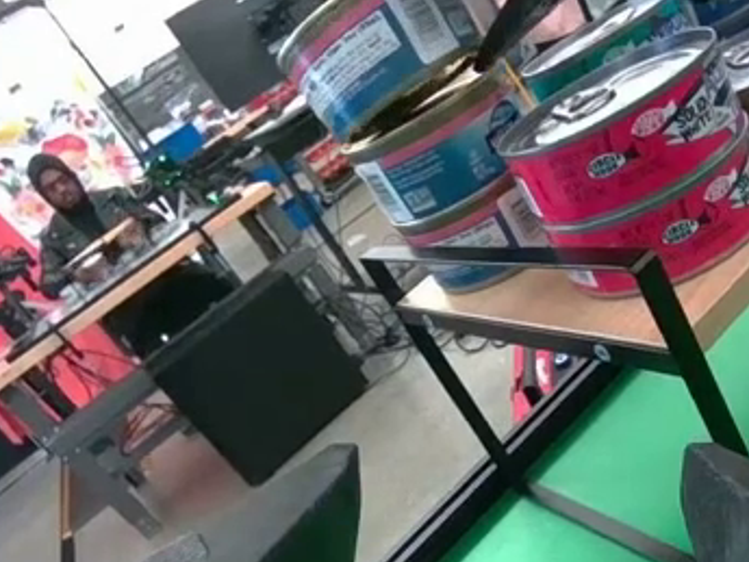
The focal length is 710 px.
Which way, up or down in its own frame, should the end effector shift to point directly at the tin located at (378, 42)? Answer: up
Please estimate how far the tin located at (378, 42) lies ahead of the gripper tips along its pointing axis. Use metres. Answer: 0.213
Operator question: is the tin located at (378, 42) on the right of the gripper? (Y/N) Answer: N
